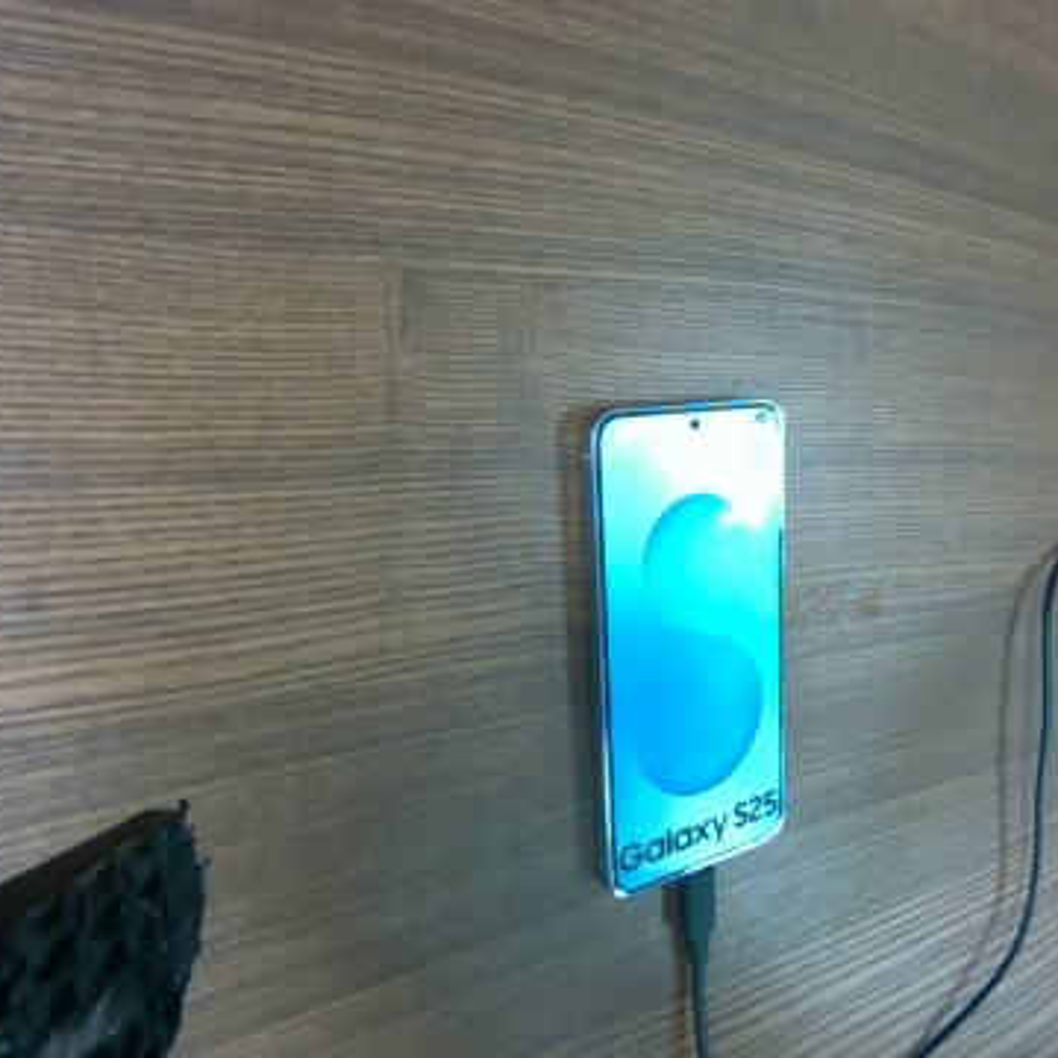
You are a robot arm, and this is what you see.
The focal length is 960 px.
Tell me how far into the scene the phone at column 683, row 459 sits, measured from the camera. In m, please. Looks like 0.276 meters.
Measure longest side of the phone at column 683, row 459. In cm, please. It's 14.4 centimeters long.
